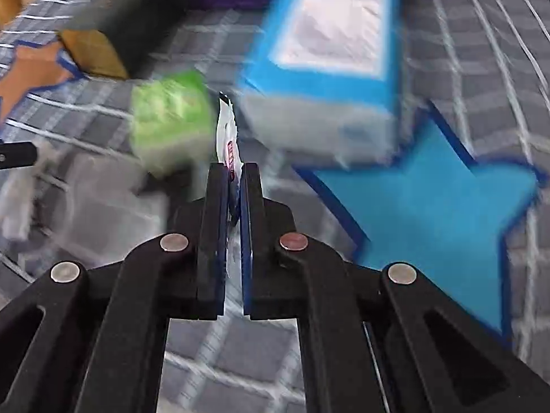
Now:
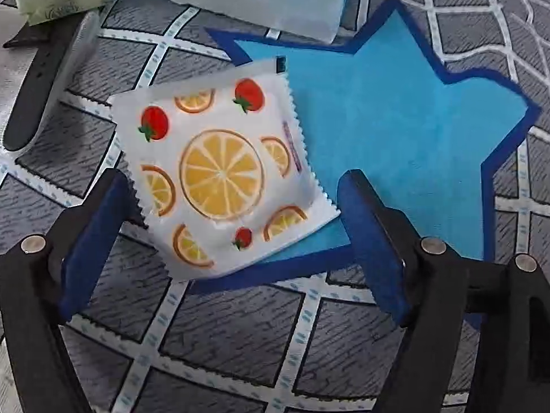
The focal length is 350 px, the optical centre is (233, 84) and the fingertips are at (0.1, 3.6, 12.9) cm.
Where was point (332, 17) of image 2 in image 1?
[382, 143]
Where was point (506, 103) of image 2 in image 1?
[519, 180]
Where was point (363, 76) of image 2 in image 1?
[411, 186]
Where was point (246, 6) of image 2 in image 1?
[318, 143]
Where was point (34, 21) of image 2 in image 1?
[158, 174]
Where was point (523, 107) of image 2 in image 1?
[534, 181]
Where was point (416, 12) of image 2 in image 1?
[448, 114]
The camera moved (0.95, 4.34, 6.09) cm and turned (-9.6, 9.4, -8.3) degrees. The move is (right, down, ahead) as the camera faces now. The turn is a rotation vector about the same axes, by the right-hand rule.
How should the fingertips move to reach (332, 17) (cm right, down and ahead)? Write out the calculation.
Match in image 1: (382, 143)
Lens distortion: too large to triangulate
Estimated depth ≈ 14.5 cm
Right of the camera ≈ 4.3 cm
Down from the camera ≈ -2.9 cm
Offset = (right, down, depth) - fingertips = (4.3, -2.9, 14.5) - (0.1, 3.6, 12.9) = (4.2, -6.5, 1.6) cm
Would closing now pinch that exact spot? no
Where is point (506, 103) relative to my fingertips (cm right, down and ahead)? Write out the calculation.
Match in image 1: (519, 180)
Lens distortion: too large to triangulate
Estimated depth ≈ 12.4 cm
Right of the camera ≈ 12.5 cm
Down from the camera ≈ 0.9 cm
Offset = (right, down, depth) - fingertips = (12.5, 0.9, 12.4) - (0.1, 3.6, 12.9) = (12.4, -2.7, -0.5) cm
Would closing now pinch that exact spot? no
